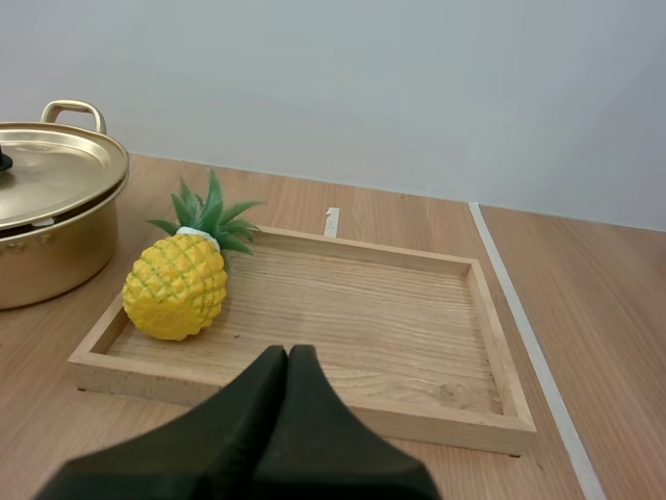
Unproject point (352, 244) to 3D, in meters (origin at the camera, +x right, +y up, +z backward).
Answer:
(0.014, 0.007, -0.345)

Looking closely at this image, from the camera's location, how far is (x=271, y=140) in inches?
18.03

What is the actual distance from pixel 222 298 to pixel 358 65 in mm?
283

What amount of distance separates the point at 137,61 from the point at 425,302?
37.8 centimetres

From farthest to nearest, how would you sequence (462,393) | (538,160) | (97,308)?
(538,160) > (97,308) > (462,393)

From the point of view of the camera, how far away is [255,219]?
15.75 inches

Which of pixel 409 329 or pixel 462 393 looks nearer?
pixel 462 393

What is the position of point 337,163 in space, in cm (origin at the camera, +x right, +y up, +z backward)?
(0.2, 10.4, -46.8)

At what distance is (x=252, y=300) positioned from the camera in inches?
11.67

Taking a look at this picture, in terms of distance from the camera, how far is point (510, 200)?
0.48 metres

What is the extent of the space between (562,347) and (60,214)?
1.183ft

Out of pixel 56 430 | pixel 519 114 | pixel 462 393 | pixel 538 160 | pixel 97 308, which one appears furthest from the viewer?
pixel 538 160

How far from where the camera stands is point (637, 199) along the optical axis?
1.533 feet

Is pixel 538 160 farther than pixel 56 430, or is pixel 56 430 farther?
pixel 538 160

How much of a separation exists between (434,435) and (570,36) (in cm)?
38.1

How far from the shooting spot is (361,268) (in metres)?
0.34

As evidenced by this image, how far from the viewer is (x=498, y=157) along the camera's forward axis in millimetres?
452

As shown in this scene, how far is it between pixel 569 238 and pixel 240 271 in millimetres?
360

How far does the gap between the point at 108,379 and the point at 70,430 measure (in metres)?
0.03

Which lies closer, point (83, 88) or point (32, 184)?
point (32, 184)

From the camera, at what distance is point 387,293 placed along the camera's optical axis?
32.2cm

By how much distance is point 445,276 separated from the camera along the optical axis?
34.8 cm

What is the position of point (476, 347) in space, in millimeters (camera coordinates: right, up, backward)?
(100, -67, -287)
